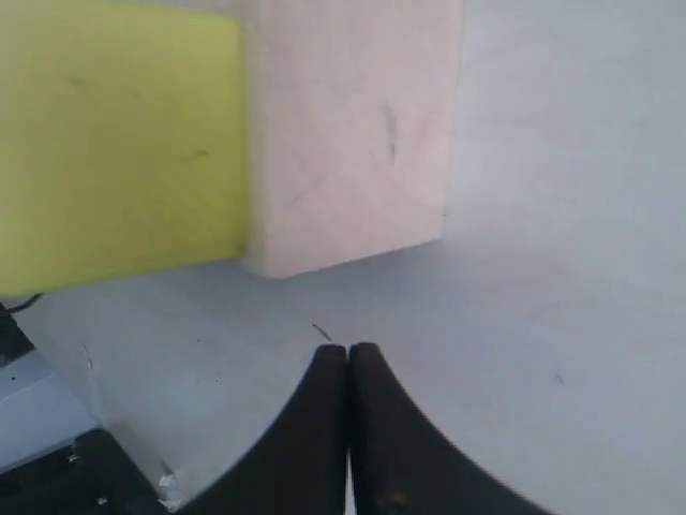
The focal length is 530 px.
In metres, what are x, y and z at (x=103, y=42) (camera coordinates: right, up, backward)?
(-0.047, 0.038, -0.105)

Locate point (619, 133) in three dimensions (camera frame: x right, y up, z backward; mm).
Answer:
(76, 28, -146)

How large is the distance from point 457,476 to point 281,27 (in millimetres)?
103

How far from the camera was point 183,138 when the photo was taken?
122 millimetres

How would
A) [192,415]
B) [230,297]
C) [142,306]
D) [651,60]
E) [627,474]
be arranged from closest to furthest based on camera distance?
[651,60] → [627,474] → [230,297] → [192,415] → [142,306]

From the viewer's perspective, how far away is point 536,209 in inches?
6.59

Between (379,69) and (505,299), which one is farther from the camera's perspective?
(505,299)

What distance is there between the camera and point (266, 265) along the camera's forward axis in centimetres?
14.3

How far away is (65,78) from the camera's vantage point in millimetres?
102

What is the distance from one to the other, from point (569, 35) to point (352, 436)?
123 mm

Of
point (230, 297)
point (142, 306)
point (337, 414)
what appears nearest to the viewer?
point (337, 414)

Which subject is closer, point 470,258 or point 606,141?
point 606,141

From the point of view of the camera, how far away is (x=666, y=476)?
15.3cm

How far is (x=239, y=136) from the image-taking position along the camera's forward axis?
0.131 meters

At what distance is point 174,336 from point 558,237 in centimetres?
29.2

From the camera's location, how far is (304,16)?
0.423 feet

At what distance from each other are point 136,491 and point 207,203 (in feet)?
1.330

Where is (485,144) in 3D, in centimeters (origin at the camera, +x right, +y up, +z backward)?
(4.8, 3.1, -17.6)

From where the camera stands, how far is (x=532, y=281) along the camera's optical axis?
173 millimetres

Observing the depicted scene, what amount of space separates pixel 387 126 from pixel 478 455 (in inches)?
5.03

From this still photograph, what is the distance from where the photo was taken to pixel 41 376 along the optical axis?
125.0 cm

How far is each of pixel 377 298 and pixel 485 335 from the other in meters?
0.051

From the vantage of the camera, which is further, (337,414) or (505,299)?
(505,299)
